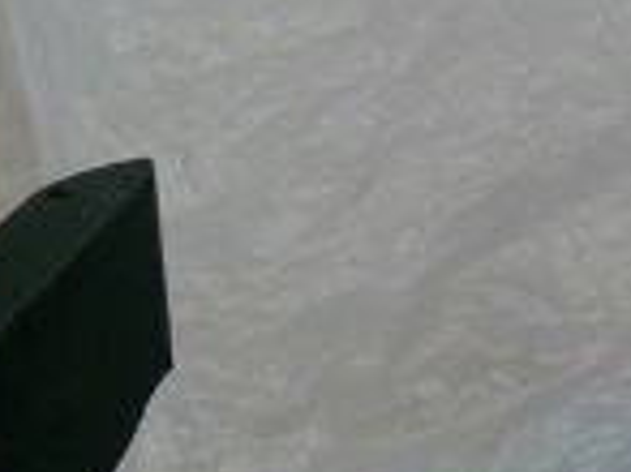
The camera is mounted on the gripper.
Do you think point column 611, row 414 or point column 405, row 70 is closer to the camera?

point column 611, row 414

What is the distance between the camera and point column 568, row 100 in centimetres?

~18.3 centimeters

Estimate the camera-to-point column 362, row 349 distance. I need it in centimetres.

~15.8 centimeters

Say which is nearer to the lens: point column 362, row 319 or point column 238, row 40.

point column 362, row 319

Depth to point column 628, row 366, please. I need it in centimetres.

~14.7 centimeters

